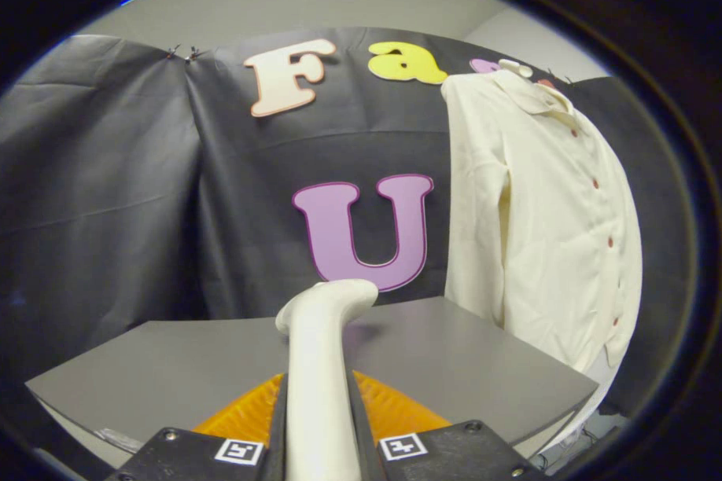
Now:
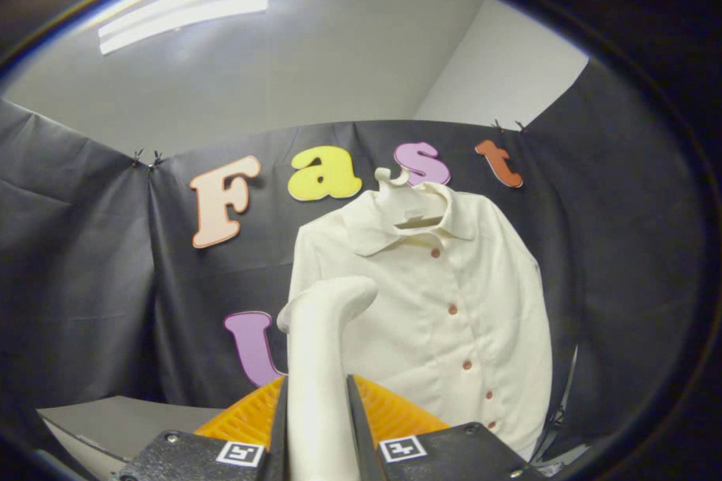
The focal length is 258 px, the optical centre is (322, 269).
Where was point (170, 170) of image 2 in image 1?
[213, 57]
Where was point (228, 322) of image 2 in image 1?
[298, 198]
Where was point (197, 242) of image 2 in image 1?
[256, 111]
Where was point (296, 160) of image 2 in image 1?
[374, 48]
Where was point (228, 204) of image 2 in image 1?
[298, 75]
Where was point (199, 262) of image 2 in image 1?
[258, 133]
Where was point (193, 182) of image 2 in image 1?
[249, 61]
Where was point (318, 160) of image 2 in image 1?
[397, 51]
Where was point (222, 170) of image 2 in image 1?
[287, 49]
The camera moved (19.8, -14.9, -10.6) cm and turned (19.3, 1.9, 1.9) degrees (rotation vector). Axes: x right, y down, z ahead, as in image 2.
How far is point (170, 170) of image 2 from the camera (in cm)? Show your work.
In image 1: (213, 57)
Lens distortion: too large to triangulate
Depth by eye ≈ 82.8 cm
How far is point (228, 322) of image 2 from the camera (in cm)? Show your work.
In image 1: (298, 198)
Lens distortion: too large to triangulate
Depth by eye ≈ 68.6 cm
